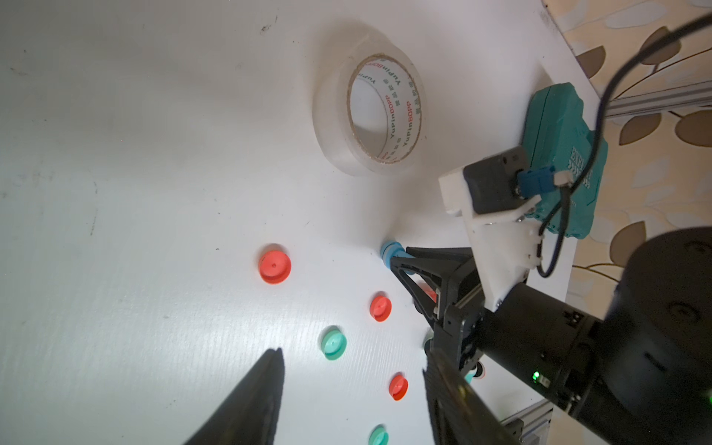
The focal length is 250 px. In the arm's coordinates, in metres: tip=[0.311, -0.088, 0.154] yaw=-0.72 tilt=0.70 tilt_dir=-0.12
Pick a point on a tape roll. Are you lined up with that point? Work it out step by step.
Tape roll: at (369, 101)
Where the gripper would land if lowered vertically: (261, 273)
Offset right in the image: about 0.109 m
Offset up in the image: about 0.147 m
Image right, in the arm's axes = (cos(yaw), sin(yaw)) = (cos(-0.72), sin(-0.72)) = (0.752, -0.659)
Image up, in the arm's axes = (-sin(yaw), cos(yaw)) = (0.659, 0.752)
Move = offset right * image right + offset up * image up = 0.109 * (0.752, -0.659) + 0.147 * (0.659, 0.752) = (0.179, 0.039) m
Target = tip + move = (0.311, -0.088) + (0.179, 0.039) = (0.490, -0.049) m
Length of the move = sqrt(0.179^2 + 0.039^2) = 0.183 m
Lined up (within 0.02 m)? 0.183 >= 0.02, so no
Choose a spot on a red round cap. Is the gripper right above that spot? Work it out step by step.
Red round cap: at (275, 263)
Where the gripper would land if lowered vertically: (261, 273)
Offset right in the image: about 0.012 m
Offset up in the image: about 0.006 m
Image right, in the arm's axes = (cos(yaw), sin(yaw)) = (cos(-0.72), sin(-0.72)) = (0.752, -0.659)
Image up, in the arm's axes = (-sin(yaw), cos(yaw)) = (0.659, 0.752)
Move = offset right * image right + offset up * image up = 0.012 * (0.752, -0.659) + 0.006 * (0.659, 0.752) = (0.013, -0.003) m
Target = tip + move = (0.311, -0.088) + (0.013, -0.003) = (0.324, -0.091) m
Length of the move = sqrt(0.013^2 + (-0.003)^2) = 0.013 m
Lined up (within 0.02 m)? 0.013 < 0.02, so yes
